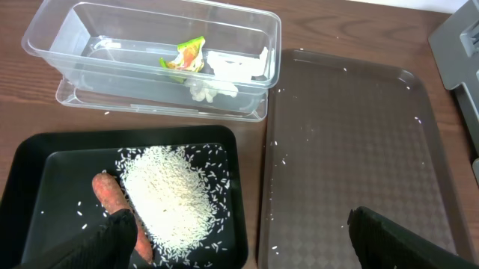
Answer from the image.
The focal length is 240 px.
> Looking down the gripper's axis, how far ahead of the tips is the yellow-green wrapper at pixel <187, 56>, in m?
Roughly 0.357 metres.
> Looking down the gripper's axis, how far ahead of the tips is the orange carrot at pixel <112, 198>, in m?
Roughly 0.161 metres.
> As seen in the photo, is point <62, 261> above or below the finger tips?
Below.
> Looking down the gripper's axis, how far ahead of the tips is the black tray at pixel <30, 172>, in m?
Roughly 0.183 metres.
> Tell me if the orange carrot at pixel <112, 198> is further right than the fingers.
No.
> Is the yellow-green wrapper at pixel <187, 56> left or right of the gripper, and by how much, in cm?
Left 9.1 centimetres.
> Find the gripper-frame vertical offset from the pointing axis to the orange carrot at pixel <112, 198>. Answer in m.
Down 0.129 metres.
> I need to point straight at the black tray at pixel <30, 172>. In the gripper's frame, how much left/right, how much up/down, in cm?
Left 26.9 centimetres and down 10.6 centimetres.
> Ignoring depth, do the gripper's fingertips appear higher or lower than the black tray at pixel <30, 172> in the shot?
Lower.
